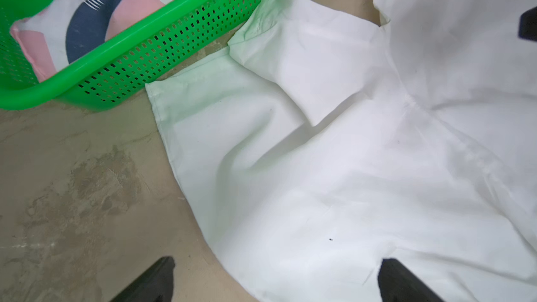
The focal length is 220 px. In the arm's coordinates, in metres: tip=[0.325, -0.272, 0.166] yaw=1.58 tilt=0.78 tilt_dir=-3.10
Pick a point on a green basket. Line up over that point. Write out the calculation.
Green basket: at (97, 82)
Spot straight below the gripper: (286, 241)
Error right in the picture: about -0.193 m
Error up in the picture: about 0.146 m
Picture right, in the arm's axes = (cos(yaw), sin(yaw)) = (cos(1.58), sin(1.58)) = (-0.009, 1.000)
Picture up, in the arm's axes = (-sin(yaw), cos(yaw)) = (-1.000, -0.009)
Move = error right * picture right + error up * picture up = -0.193 * (-0.009, 1.000) + 0.146 * (-1.000, -0.009) = (-0.144, -0.194) m
New position = tip + move = (0.325, -0.272) + (-0.144, -0.194) = (0.181, -0.466) m
Distance to move = sqrt((-0.144)^2 + (-0.194)^2) = 0.242 m
Lined up before the move (within 0.02 m)? 0.242 >= 0.02, so no
